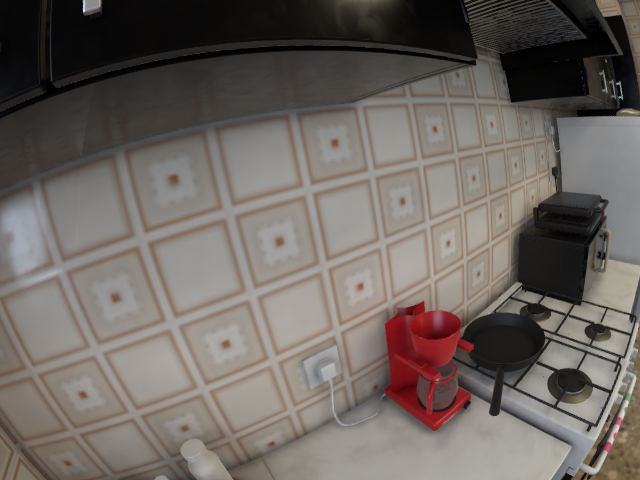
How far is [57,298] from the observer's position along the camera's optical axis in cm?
37.0

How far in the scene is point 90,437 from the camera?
40.5 centimetres

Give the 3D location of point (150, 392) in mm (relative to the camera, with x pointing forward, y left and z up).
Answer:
(466, 313, -281)

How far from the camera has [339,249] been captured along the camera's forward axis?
618 millimetres

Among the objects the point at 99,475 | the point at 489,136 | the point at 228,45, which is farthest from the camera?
the point at 489,136

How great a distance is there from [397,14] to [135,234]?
0.461m

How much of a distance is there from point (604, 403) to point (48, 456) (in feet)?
3.989

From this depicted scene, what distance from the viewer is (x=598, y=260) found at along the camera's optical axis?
0.871 metres

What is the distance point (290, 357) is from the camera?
60.0 centimetres

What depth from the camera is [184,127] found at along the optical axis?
1.403 feet

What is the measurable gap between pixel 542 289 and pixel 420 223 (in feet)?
1.987

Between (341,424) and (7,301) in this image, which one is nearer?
(7,301)

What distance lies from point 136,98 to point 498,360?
2.833 feet

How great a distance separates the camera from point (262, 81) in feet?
0.955

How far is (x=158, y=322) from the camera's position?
1.520ft

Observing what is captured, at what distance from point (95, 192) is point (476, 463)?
852mm

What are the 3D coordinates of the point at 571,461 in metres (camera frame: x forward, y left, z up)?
(0.403, -0.566, -0.499)

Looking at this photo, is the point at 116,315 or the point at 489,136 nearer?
the point at 116,315

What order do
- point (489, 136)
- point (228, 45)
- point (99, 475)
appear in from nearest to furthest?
point (228, 45) < point (99, 475) < point (489, 136)

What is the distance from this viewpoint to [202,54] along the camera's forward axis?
7.21 inches

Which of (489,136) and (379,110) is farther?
(489,136)

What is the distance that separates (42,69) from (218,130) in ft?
1.162

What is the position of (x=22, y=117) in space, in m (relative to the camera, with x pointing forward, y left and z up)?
(0.138, 0.216, 0.089)
